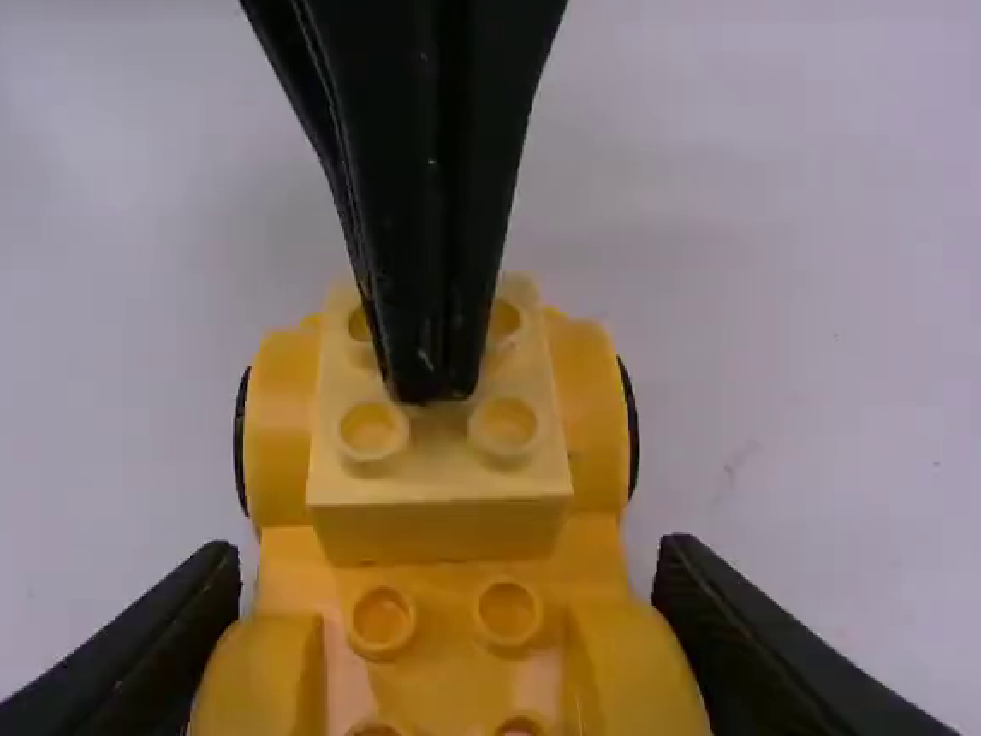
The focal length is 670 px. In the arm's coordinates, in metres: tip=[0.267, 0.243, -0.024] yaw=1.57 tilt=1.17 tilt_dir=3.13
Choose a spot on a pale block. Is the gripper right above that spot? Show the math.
Pale block: at (440, 478)
Spot straight below the gripper: (457, 579)
Offset right in the image ≈ -0.002 m
Offset up in the image ≈ 0.003 m
Image right, in the arm's axes = (cos(yaw), sin(yaw)) = (cos(1.57), sin(1.57)) = (0.001, 1.000)
Image up, in the arm's axes = (-sin(yaw), cos(yaw)) = (-1.000, 0.001)
Move = offset right × image right + offset up × image up = -0.002 × (0.001, 1.000) + 0.003 × (-1.000, 0.001) = (-0.003, -0.002) m
Target = tip + move = (0.267, 0.243) + (-0.003, -0.002) = (0.264, 0.241) m
Distance to move = √((-0.003)² + (-0.002)²) = 0.004 m
Lined up (within 0.02 m)? 0.004 < 0.02, so yes
